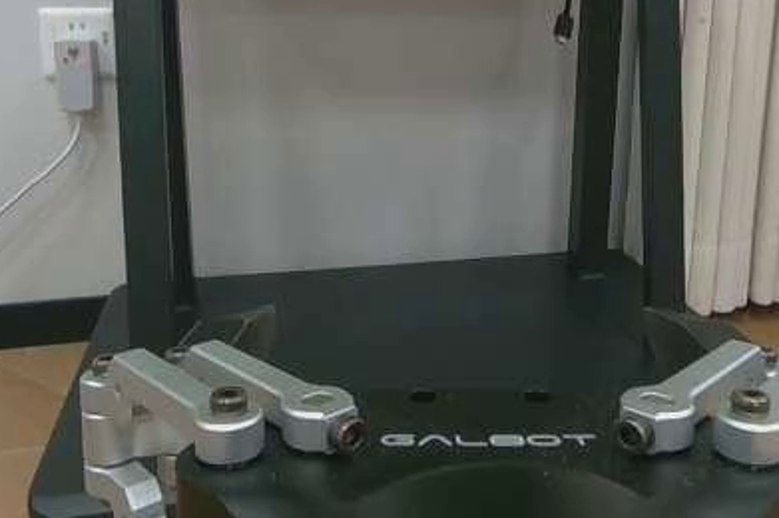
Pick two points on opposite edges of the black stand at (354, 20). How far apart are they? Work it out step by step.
True size ≈ 55.0 cm
Edges: (116, 20), (678, 20)
Apparent size = 678 - 116 = 562 px
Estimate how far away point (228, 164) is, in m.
1.021
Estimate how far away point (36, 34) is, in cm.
92.6
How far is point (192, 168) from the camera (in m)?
1.011
